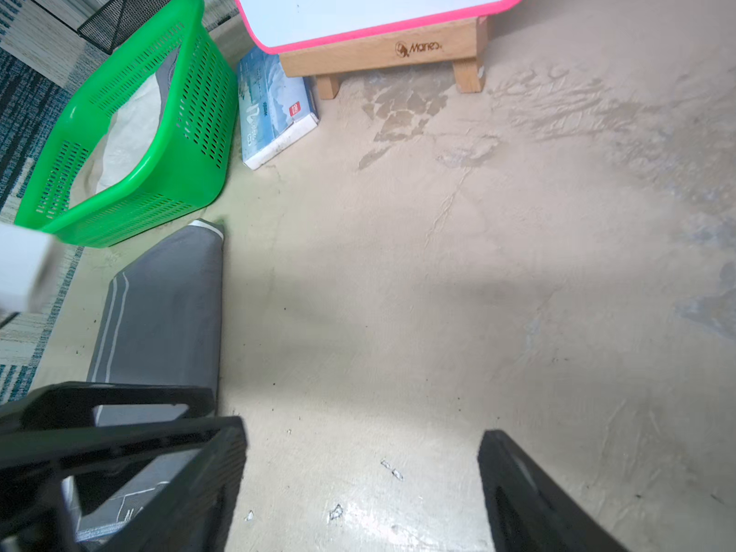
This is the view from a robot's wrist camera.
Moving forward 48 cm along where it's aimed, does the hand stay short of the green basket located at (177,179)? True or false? False.
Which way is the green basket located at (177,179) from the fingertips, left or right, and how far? Left by 0.201 m.
